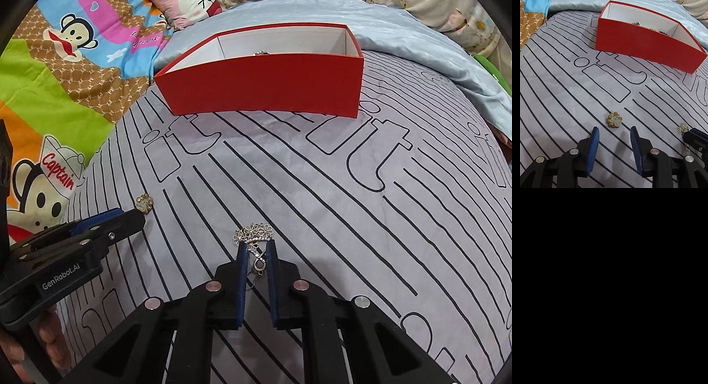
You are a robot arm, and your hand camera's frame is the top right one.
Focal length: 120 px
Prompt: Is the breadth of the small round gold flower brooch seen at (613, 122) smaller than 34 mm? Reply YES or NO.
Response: YES

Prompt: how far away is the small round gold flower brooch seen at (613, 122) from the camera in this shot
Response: 138 mm

